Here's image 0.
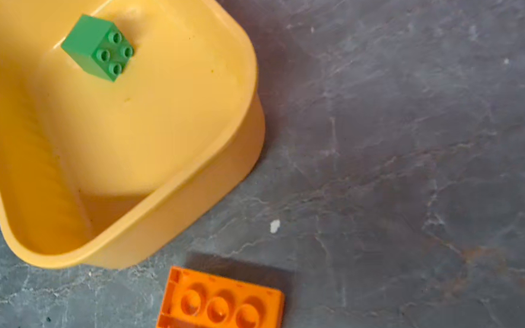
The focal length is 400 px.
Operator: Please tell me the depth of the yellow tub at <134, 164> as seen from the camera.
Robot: about 0.27 m
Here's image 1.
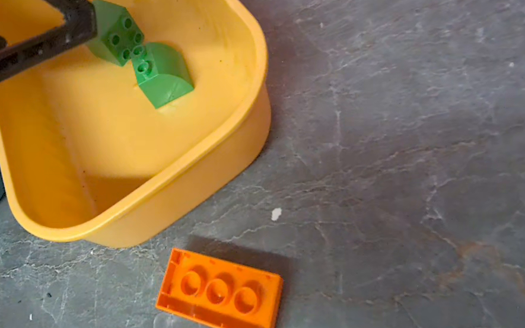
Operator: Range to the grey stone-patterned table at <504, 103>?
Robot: about 0.23 m
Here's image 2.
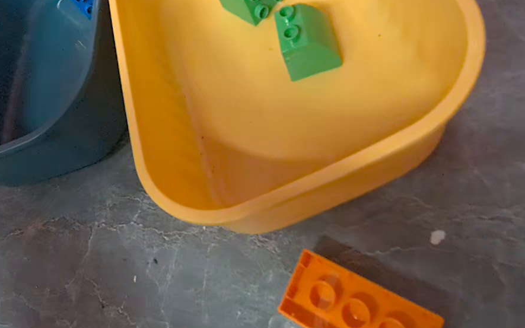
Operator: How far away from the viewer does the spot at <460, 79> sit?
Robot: about 0.16 m
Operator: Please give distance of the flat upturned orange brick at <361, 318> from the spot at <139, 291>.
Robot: about 0.13 m
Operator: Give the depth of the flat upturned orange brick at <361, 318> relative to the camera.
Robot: about 0.19 m
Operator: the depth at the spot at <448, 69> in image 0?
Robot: about 0.24 m
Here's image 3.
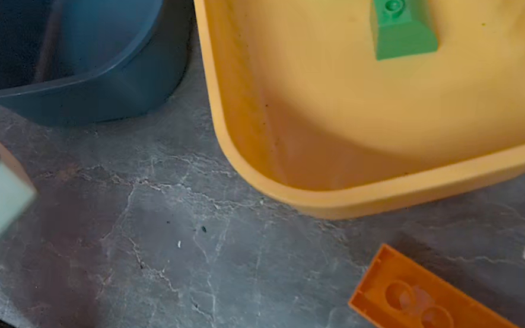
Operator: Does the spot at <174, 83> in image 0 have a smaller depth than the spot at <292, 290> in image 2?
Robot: no
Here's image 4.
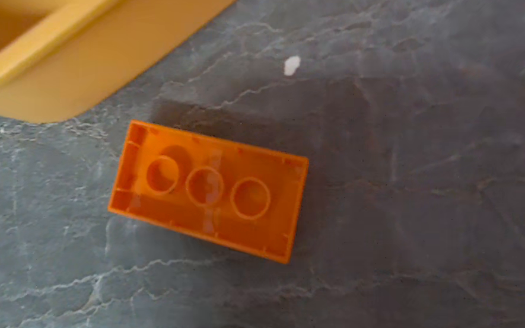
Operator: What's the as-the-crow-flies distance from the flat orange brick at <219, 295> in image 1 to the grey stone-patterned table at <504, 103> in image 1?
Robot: about 0.18 m
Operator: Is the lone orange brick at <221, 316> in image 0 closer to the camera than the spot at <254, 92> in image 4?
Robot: no
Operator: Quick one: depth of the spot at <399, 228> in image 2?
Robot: about 0.21 m
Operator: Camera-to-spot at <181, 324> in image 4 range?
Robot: about 0.14 m
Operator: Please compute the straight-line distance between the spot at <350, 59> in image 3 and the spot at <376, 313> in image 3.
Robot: about 0.13 m
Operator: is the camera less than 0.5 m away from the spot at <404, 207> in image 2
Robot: yes
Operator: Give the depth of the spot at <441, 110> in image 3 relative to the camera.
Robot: about 0.23 m
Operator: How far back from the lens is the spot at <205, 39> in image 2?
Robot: about 0.30 m
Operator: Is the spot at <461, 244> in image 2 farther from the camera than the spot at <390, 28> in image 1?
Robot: no
